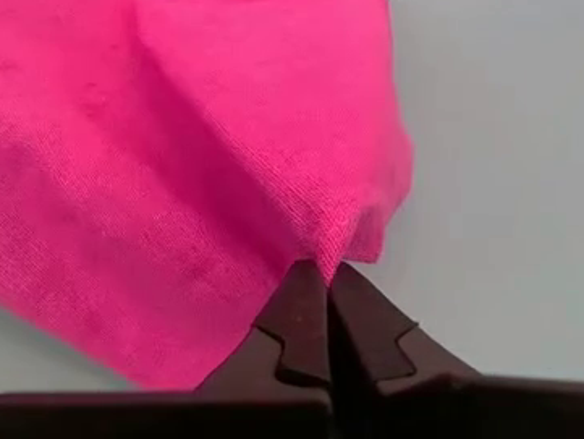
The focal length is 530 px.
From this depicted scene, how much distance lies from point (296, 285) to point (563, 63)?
0.213 metres

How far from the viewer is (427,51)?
228mm

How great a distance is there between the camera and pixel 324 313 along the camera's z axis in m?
0.082

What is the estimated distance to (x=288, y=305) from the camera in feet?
0.269

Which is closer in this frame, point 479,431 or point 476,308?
point 479,431

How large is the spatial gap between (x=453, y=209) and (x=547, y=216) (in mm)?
42

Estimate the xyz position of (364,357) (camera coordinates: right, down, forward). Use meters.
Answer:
(0.009, 0.017, 0.068)

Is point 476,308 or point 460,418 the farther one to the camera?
point 476,308

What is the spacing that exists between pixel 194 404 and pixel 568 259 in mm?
216

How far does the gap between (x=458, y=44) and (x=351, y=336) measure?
0.644ft

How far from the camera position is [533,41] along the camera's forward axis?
0.798 ft

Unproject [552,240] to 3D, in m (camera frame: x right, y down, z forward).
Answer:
(0.105, 0.008, 0.218)

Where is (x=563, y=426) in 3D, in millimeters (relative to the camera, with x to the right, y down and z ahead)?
(18, 13, 36)

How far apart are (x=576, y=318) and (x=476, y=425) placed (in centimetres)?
19.5

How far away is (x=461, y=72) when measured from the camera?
0.230m

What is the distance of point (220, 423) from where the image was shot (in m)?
0.035

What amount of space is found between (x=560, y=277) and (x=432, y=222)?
0.183ft

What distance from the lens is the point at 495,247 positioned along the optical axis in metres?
0.211

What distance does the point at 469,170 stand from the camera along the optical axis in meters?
0.218

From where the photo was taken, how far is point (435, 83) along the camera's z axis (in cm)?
22.5
